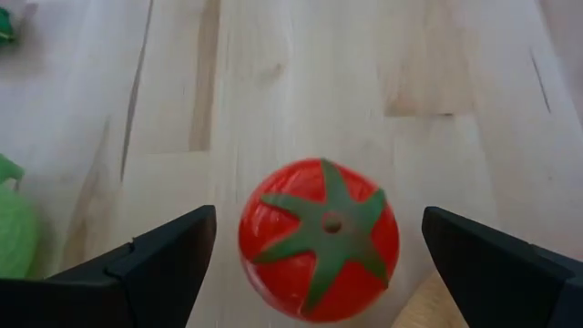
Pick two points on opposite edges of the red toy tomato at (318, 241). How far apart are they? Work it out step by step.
Physical span ≈ 5.4 cm
Opposite edges: (244, 210), (392, 273)
Apparent span = √((392 - 244)² + (273 - 210)²) = 161 px
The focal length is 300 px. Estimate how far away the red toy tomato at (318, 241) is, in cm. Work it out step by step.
Distance from the camera = focal length × physical span / apparent span = 300 × 5.4 / 161 = 10.1 cm
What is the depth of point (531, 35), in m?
0.185
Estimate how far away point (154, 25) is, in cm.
20.2
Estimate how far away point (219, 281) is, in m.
0.137
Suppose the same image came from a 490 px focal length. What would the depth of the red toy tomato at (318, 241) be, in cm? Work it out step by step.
Distance from the camera = focal length × physical span / apparent span = 490 × 5.4 / 161 = 16.4 cm
